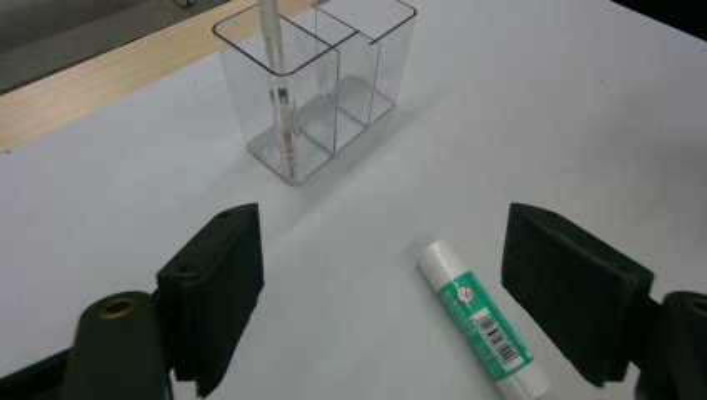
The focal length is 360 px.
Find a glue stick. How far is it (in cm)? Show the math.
Pixel: (521, 379)
Endpoints: (466, 334), (500, 310)
Apparent size = sqrt((500 - 466)^2 + (334 - 310)^2) = 42 px
Physical size: about 2.3 cm
Depth = focal length * physical size / apparent size = 360 * 2.3 / 42 = 19.7 cm
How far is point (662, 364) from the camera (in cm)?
6.0
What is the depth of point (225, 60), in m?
0.211
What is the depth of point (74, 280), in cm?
21.9
